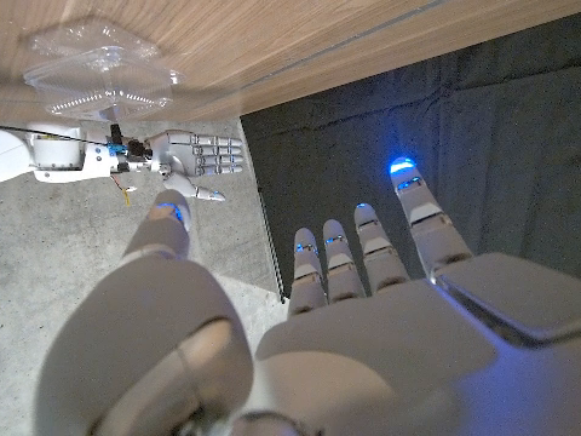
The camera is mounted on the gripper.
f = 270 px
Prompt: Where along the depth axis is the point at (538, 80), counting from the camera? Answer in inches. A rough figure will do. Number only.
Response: 23

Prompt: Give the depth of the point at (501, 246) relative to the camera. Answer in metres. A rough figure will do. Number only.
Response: 0.72

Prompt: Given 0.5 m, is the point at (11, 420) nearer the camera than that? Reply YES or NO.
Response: NO.

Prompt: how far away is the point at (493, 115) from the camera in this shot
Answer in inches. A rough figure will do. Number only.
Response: 25

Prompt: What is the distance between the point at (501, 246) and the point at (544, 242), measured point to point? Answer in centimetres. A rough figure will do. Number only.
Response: 8

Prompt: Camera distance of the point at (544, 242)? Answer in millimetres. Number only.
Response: 666

